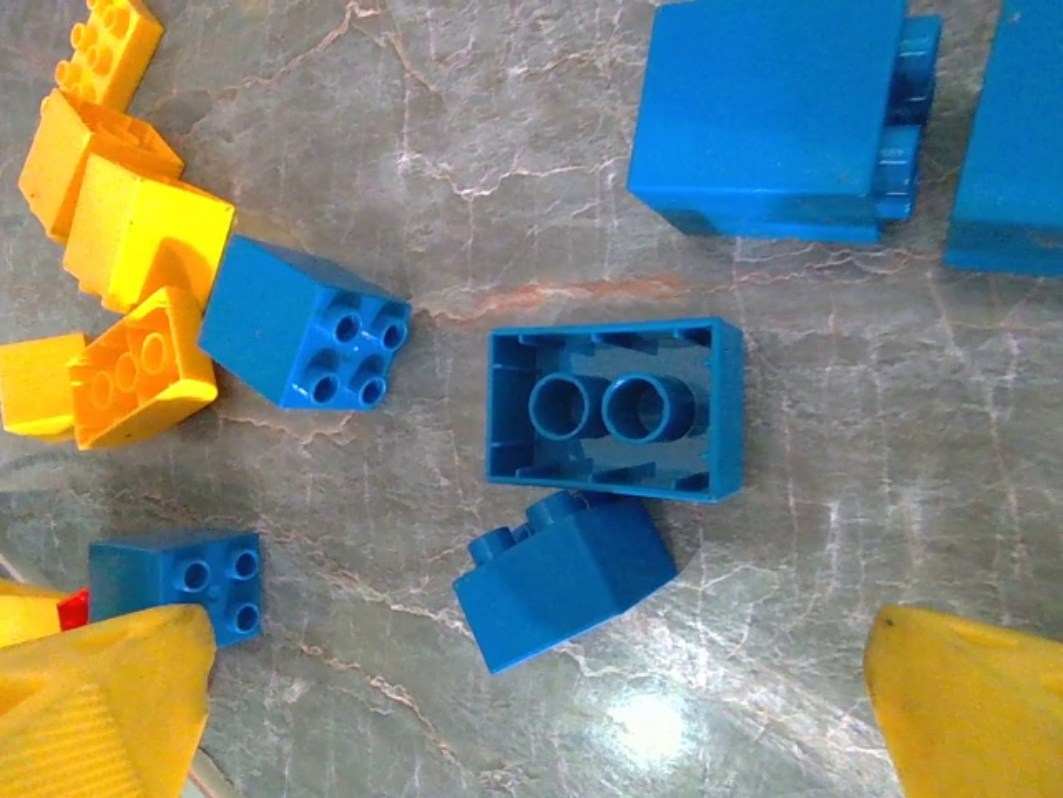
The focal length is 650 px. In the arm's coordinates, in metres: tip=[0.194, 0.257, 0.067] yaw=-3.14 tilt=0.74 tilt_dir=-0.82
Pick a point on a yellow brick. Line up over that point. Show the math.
Yellow brick: pixel (35, 381)
Where the gripper would land: (605, 605)
Offset right in the picture ≈ -0.226 m
Offset up in the picture ≈ 0.047 m
Picture right, in the arm's axes = (cos(yaw), sin(yaw)) = (cos(-3.14), sin(-3.14)) = (-1.000, -0.002)
Picture up, in the arm's axes = (-sin(yaw), cos(yaw)) = (0.002, -1.000)
Move = offset right × picture right + offset up × picture up = -0.226 × (-1.000, -0.002) + 0.047 × (0.002, -1.000) = (0.226, -0.047) m
New position = tip + move = (0.194, 0.257) + (0.226, -0.047) = (0.420, 0.210) m
Length of the move = √(0.226² + (-0.047)²) = 0.231 m
Already lined up (within 0.02 m)? 0.231 ≥ 0.02, so no
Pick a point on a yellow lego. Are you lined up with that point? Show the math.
Yellow lego: pixel (142, 378)
Where the gripper would land: (605, 605)
Offset right in the picture ≈ -0.163 m
Offset up in the picture ≈ 0.046 m
Picture right, in the arm's axes = (cos(yaw), sin(yaw)) = (cos(-3.14), sin(-3.14)) = (-1.000, -0.002)
Picture up, in the arm's axes = (-sin(yaw), cos(yaw)) = (0.002, -1.000)
Move = offset right × picture right + offset up × picture up = -0.163 × (-1.000, -0.002) + 0.046 × (0.002, -1.000) = (0.163, -0.046) m
New position = tip + move = (0.194, 0.257) + (0.163, -0.046) = (0.357, 0.211) m
Length of the move = √(0.163² + (-0.046)²) = 0.169 m
Lined up (within 0.02 m)? 0.169 ≥ 0.02, so no
